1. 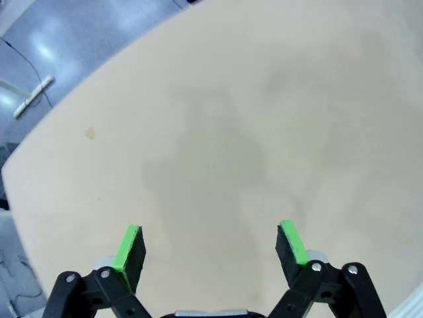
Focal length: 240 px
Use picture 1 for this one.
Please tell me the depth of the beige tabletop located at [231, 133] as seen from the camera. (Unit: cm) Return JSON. {"result_cm": 31.2}
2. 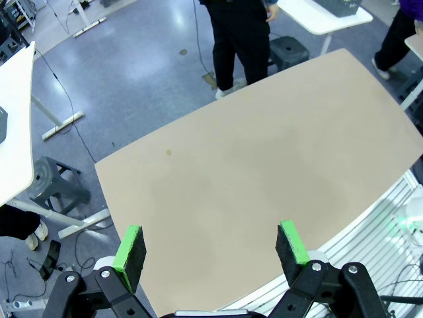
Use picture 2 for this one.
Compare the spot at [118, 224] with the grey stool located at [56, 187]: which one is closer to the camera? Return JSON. {"result": "spot at [118, 224]"}
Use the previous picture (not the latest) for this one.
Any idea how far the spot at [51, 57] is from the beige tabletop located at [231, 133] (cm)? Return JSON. {"result_cm": 203.3}
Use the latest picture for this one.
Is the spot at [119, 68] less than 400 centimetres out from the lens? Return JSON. {"result": true}
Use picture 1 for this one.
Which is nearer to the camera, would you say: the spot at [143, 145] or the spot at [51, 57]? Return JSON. {"result": "spot at [143, 145]"}
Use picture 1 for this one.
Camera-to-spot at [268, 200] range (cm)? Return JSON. {"result_cm": 29.5}
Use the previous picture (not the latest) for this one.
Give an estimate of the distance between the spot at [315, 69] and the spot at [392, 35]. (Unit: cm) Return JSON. {"result_cm": 19.6}
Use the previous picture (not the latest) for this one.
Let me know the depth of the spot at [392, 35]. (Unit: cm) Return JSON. {"result_cm": 29.1}
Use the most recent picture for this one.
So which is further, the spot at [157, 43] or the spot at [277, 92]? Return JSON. {"result": "spot at [157, 43]"}
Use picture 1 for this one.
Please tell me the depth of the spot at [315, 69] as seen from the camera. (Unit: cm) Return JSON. {"result_cm": 30.5}
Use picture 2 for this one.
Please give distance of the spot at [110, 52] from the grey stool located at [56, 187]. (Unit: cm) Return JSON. {"result_cm": 169.4}
